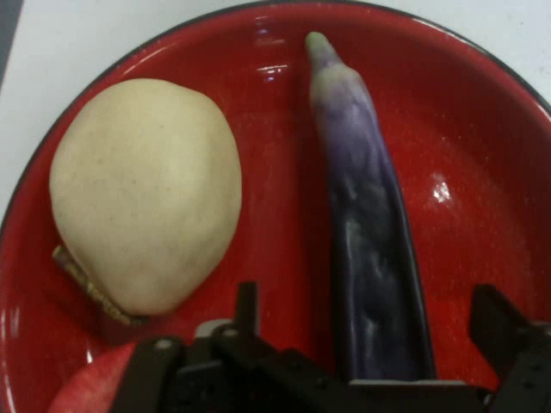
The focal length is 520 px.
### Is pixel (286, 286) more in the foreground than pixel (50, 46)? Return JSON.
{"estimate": true}

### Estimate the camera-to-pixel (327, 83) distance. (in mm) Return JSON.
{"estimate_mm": 225}

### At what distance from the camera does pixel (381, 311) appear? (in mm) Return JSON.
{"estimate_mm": 205}

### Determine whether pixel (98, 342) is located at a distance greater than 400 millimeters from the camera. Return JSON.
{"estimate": false}

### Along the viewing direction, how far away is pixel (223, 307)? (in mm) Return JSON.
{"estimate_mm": 233}

